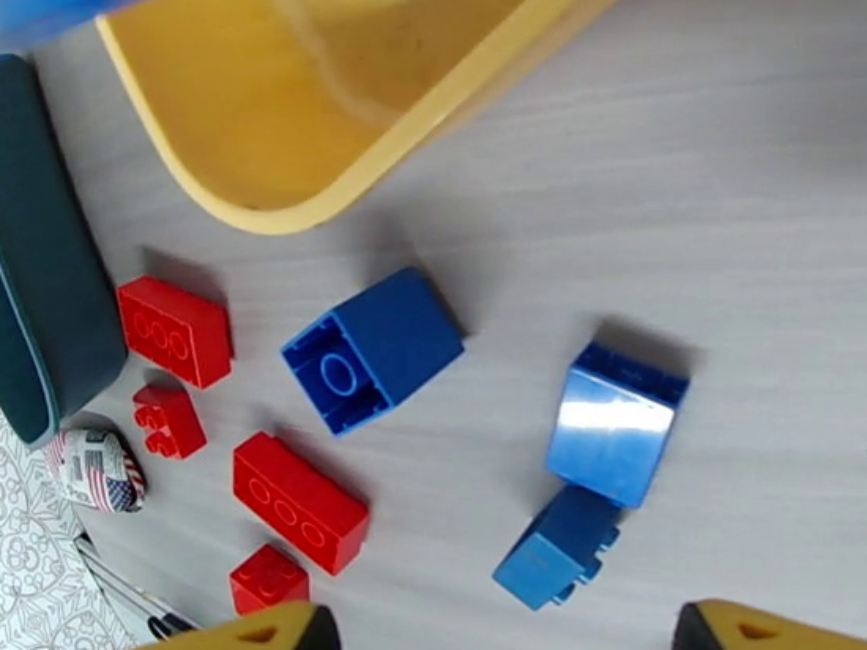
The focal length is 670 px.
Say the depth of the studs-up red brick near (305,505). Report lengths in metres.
0.255 m
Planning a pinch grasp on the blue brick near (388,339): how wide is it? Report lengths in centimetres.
3.2 cm
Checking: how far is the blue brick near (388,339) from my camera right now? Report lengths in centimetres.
18.6 cm
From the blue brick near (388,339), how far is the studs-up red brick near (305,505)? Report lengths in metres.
0.111 m
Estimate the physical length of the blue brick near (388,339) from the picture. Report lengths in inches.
1.9 in
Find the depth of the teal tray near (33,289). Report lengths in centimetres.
26.3 cm
